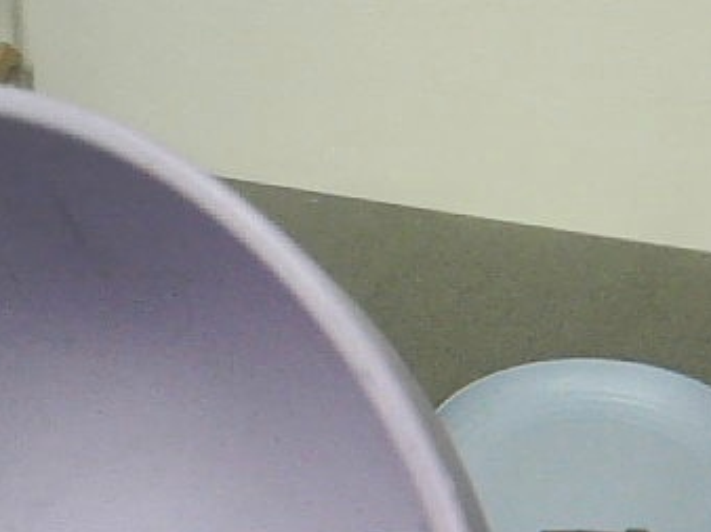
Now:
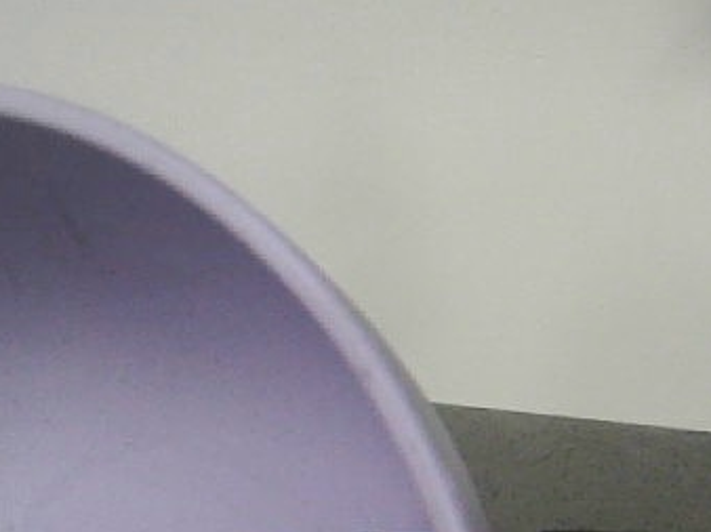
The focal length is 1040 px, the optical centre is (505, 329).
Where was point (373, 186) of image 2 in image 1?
[661, 76]
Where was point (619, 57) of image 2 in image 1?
out of view
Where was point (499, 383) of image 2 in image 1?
out of view
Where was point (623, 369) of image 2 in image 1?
out of view
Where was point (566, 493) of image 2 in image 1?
out of view
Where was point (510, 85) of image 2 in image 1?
out of view
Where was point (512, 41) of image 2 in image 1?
out of view
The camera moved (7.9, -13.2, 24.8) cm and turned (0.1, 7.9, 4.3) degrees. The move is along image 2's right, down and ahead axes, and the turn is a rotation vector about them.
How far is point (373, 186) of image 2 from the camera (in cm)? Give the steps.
Match in image 1: (661, 76)
Lens distortion: small
With the camera's turn undone = (661, 76) rotated by (-0.1, -7.9, -4.3) degrees = (497, 75)
Shift in x = 497 - 373 = 124 px
Pixels from centre = 497 - 505 = -8 px
Depth = (focal length × move right - pixels from centre × move ahead) / shift = (1040 × 7.9 - (-8) × 24.8) / 124 = (8216 - (-198.4)) / 124 = 8414.4 / 124 = 67.9 cm
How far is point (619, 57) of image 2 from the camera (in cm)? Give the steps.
Match in image 1: out of view, so can't triangulate
Estimated depth ≈ 61.0 cm
